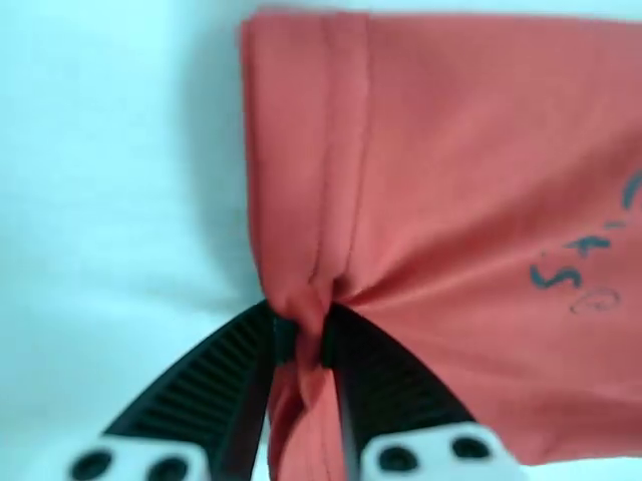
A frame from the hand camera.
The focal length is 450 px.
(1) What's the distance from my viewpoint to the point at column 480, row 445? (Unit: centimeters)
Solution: 7.7 cm
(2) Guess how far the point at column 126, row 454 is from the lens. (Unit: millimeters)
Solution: 72 mm
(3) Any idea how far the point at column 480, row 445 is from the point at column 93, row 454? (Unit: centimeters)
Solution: 6.3 cm
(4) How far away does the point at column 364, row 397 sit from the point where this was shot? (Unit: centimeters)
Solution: 9.2 cm
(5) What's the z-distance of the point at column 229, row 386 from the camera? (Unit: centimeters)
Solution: 9.6 cm
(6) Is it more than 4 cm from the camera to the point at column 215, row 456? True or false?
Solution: true
